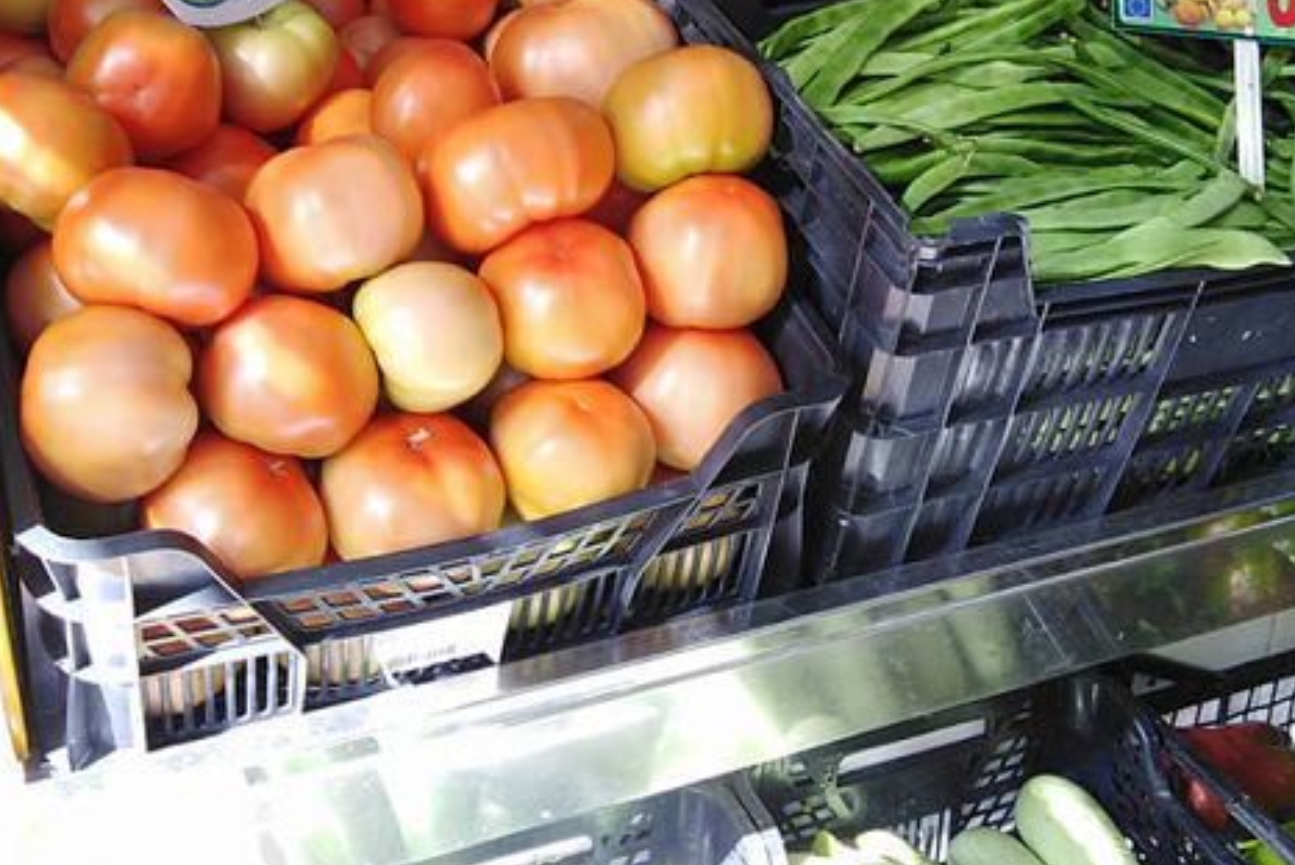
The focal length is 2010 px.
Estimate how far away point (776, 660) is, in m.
0.84
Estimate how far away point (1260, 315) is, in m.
0.92
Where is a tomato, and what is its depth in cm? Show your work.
Location: (157, 246)
Endpoints: (56, 221), (254, 268)
Span in the image = √((254 - 56)² + (268 - 221)²) = 204 px
Actual span ≈ 8.4 cm
Distance from the camera = focal length · actual span / span in the image = 2010 · 8.4 / 204 = 82.8 cm
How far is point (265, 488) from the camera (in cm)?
81.1
